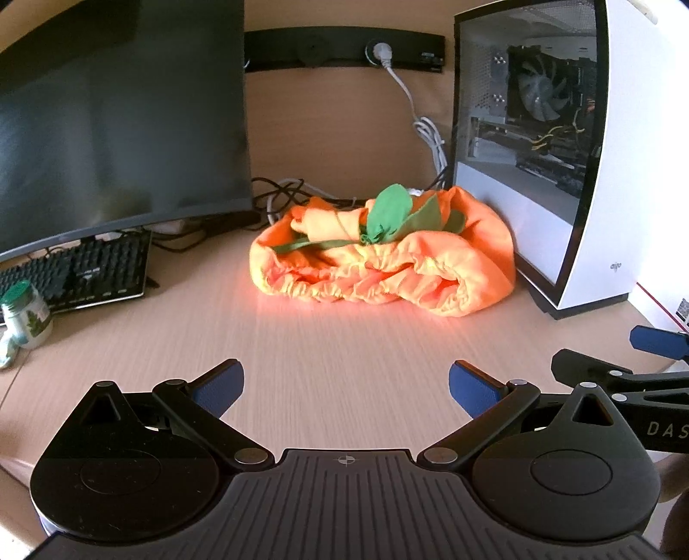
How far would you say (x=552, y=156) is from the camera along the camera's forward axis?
0.328 meters

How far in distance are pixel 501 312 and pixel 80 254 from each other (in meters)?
0.651

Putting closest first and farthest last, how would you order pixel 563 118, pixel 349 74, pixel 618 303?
pixel 563 118, pixel 618 303, pixel 349 74

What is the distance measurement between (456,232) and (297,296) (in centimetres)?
22.9

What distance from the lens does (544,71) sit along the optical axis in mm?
288

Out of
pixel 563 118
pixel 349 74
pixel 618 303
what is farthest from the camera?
pixel 349 74

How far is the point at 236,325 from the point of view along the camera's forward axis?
0.357 meters

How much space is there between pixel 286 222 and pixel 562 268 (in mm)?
380

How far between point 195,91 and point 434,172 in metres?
0.490

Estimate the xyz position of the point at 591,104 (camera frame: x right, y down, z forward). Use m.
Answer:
(0.276, -0.195, 0.235)

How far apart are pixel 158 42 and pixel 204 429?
1.653 feet

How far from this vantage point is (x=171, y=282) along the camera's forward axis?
0.430m

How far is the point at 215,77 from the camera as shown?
1.137ft

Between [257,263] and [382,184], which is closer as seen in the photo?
[257,263]

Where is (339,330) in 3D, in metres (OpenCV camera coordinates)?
(-0.006, 0.057, 0.352)

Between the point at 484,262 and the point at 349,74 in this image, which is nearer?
the point at 484,262

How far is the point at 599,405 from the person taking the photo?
0.064 m

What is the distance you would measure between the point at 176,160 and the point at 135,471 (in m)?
0.440

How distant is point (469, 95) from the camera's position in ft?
1.526

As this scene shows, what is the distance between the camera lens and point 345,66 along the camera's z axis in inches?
19.86

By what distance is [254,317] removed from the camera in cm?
37.0

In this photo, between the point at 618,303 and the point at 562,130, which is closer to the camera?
the point at 562,130

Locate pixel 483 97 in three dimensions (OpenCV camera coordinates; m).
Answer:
(0.231, -0.302, 0.433)
